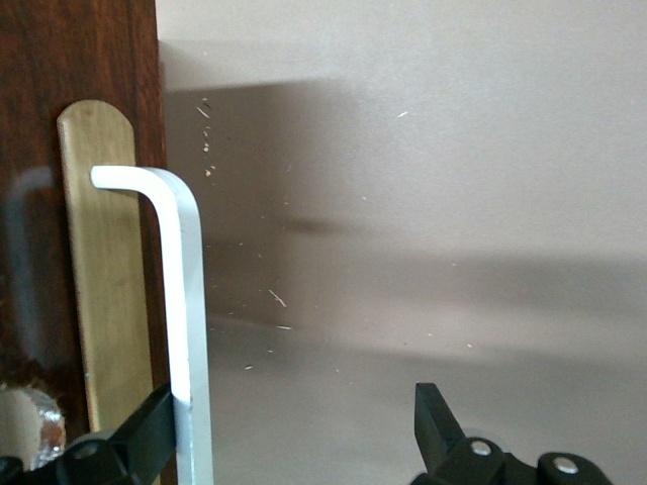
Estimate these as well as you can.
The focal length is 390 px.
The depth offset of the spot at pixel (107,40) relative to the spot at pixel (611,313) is -0.084 m.
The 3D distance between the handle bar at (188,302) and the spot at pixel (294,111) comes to 0.174 m.
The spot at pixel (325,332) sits 0.282 m from the camera.
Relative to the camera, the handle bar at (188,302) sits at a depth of 0.126 m.
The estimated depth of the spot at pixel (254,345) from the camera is 0.301 m.
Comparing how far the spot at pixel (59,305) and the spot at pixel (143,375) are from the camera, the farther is the spot at pixel (143,375).
